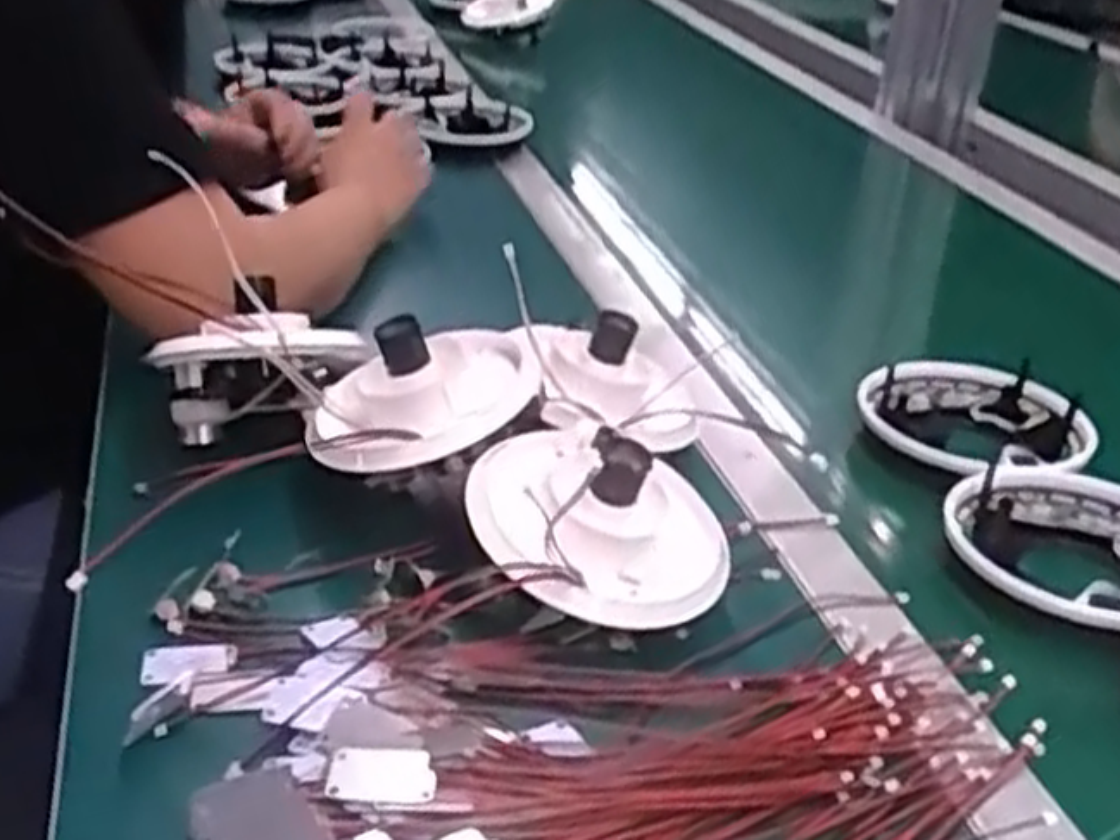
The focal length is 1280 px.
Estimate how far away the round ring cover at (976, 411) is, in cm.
76.9
